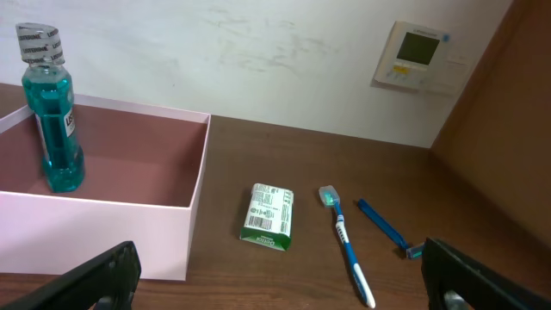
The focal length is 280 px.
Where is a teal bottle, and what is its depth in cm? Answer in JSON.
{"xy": [46, 80], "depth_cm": 26.9}
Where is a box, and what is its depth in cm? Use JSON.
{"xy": [157, 192], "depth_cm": 36.1}
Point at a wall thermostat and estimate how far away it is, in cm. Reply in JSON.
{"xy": [414, 55], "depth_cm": 58.9}
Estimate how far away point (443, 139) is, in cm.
69.5
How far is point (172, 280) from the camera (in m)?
0.26
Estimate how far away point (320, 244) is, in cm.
34.6
